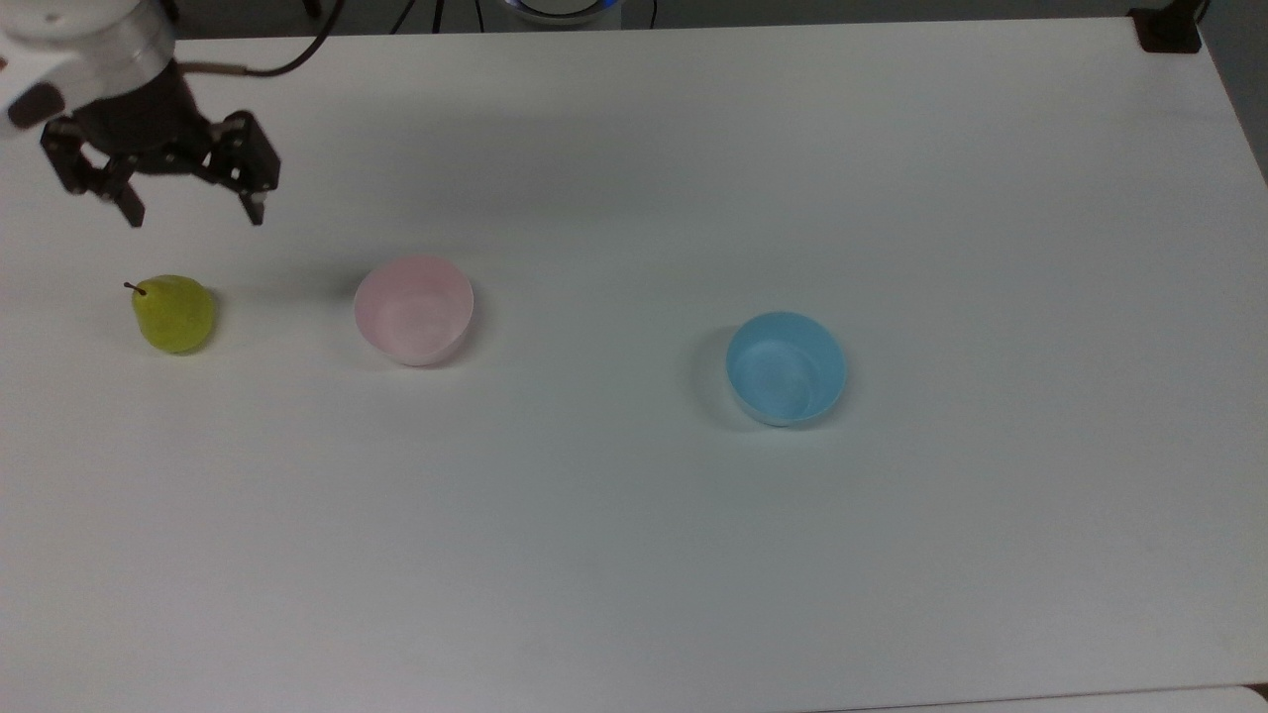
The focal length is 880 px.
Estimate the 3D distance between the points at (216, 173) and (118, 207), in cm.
10.2
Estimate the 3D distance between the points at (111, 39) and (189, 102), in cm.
8.9
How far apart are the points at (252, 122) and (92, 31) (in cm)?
13.5
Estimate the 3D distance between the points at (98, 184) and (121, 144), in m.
0.095
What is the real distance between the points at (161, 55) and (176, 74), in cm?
3.2
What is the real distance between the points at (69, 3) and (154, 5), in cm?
5.3
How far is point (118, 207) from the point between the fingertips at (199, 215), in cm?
5.6
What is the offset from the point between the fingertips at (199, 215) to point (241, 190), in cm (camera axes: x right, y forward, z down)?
5.1, -4.0, -1.2
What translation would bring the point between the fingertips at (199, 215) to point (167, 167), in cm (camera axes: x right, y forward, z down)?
0.9, -6.5, -2.4
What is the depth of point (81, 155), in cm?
64.7
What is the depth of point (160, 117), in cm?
57.5
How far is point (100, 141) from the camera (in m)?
0.579
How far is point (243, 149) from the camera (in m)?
0.625
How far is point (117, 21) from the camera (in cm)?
50.4
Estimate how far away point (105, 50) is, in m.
0.511
